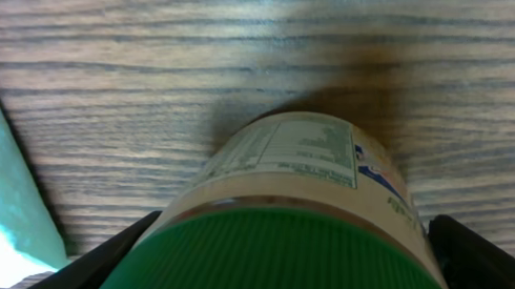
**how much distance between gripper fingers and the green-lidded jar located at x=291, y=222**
1.5in.

